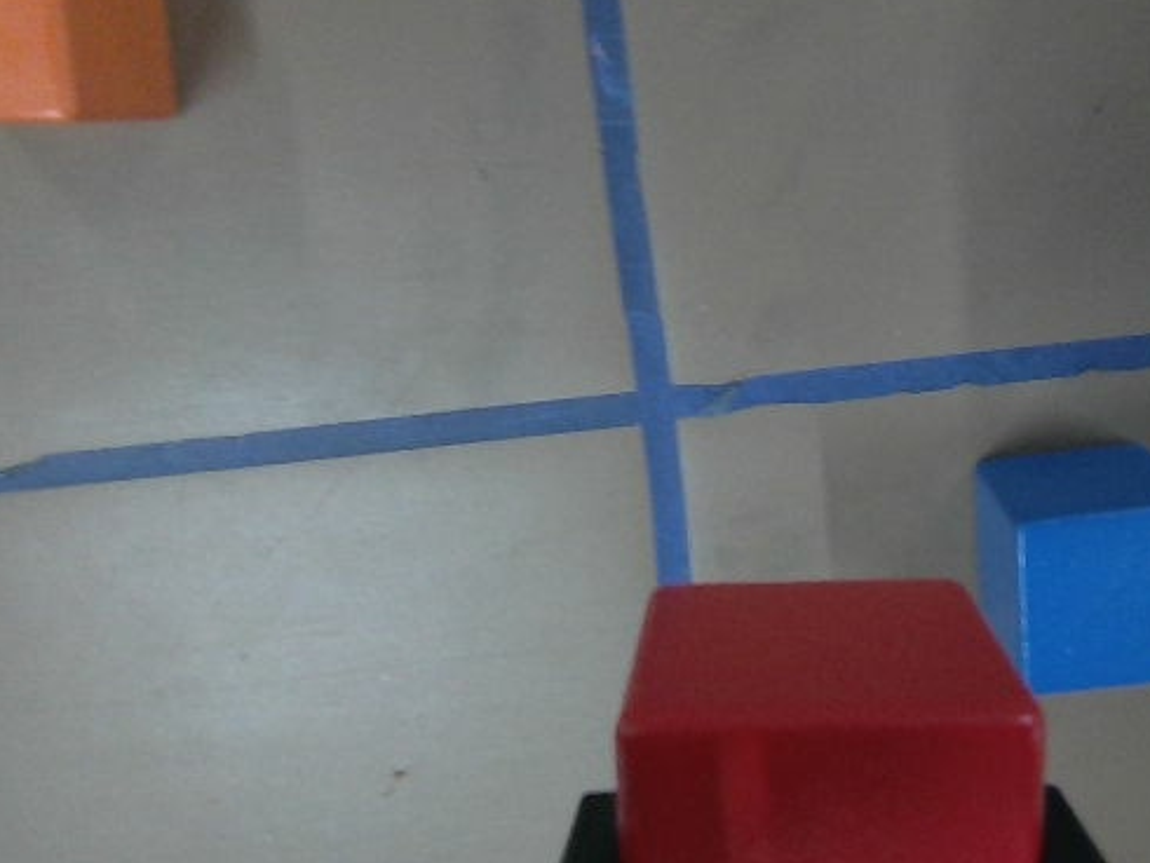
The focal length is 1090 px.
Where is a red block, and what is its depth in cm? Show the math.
Position in the image: (834, 742)
Endpoints: (620, 799), (1040, 799)
Span in pixels = 1040 - 620 = 420 px
Real span ≈ 5.1 cm
Distance from the camera = focal length * real span / span in pixels = 1090 * 5.1 / 420 = 13.2 cm
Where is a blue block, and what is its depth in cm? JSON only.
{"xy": [1094, 538], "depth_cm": 26.6}
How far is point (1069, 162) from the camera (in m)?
0.287
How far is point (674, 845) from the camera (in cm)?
13.4
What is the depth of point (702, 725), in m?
0.133
